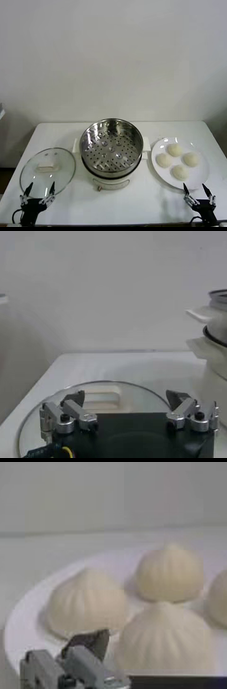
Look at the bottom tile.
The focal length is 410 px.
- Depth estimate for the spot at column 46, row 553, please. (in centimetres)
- 63.0 cm
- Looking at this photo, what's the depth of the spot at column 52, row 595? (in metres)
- 0.400 m
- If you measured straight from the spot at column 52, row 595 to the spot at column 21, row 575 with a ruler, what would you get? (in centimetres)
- 17.2 cm
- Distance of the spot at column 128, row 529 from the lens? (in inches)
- 27.5 in
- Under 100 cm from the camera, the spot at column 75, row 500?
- Yes
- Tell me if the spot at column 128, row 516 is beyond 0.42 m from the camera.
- Yes
